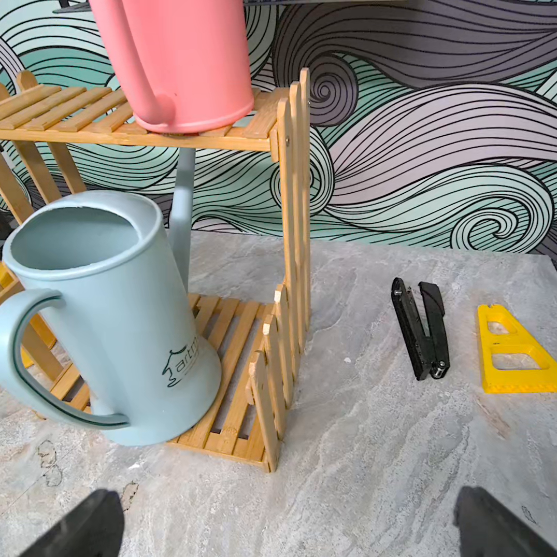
> wrist cam: the rack at 119,124 above or below the jaws' center line, how far
Answer in a sentence.
In the wrist view, the vertical jog that puts the tool tip in line with the rack at 119,124 is 3.4 inches up.
> In this picture, the rack at 119,124 is left of the gripper or right? Answer in a sentence.
To grasp the rack at 119,124, the jaws have to slide left.
> How much more must the gripper move forward for its fingers to be level with the rack at 119,124? Answer in a sentence.
Only counting the approach direction, the rack at 119,124 is forward of the fingertip plane by 9.9 inches.
